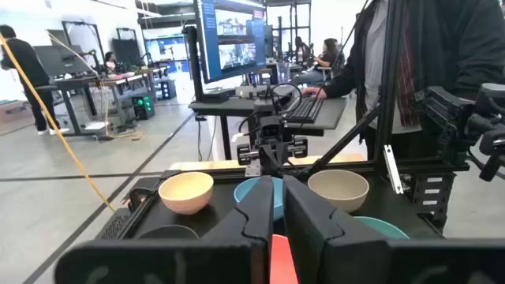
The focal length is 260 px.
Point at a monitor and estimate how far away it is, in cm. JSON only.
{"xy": [60, 61], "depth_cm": 394.2}
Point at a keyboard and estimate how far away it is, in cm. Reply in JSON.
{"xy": [301, 117], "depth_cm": 122.8}
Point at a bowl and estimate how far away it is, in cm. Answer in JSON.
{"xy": [339, 184], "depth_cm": 71.9}
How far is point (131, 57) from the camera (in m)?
5.34
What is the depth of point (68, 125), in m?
4.76
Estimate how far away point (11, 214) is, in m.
2.33
